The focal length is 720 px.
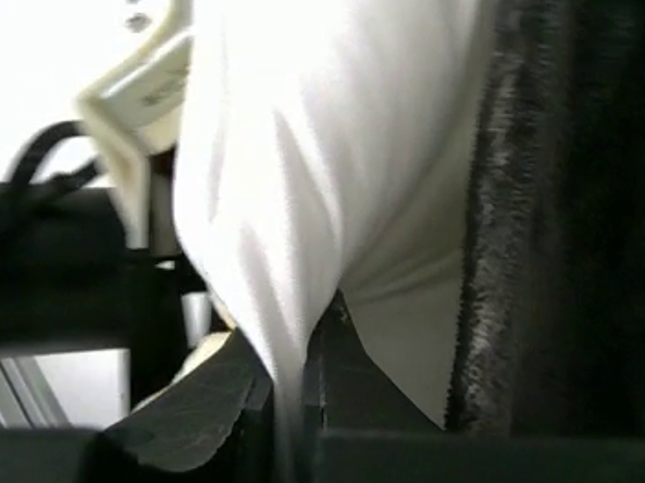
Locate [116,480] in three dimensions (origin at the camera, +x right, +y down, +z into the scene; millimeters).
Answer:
(-10, 12, 37)

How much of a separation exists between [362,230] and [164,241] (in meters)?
0.107

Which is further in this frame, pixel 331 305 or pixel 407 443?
pixel 331 305

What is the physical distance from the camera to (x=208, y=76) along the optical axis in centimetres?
12.4

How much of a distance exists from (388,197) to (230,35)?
0.041 metres

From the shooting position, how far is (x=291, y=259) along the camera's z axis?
0.366ft

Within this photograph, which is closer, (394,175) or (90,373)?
(394,175)

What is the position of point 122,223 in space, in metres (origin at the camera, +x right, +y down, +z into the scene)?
(-0.064, -0.006, 0.232)

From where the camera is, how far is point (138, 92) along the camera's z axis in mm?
193

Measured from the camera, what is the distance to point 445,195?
0.152 meters

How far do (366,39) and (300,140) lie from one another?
0.083 ft

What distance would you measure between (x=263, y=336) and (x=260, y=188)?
0.94 inches

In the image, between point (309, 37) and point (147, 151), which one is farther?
point (147, 151)

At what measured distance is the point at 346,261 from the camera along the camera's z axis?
12.7 centimetres

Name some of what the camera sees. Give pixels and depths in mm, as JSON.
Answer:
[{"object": "pillow", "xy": [333, 52], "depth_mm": 127}]

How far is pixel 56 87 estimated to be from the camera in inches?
22.96

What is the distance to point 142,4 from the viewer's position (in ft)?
0.625

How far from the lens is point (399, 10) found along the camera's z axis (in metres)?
0.135
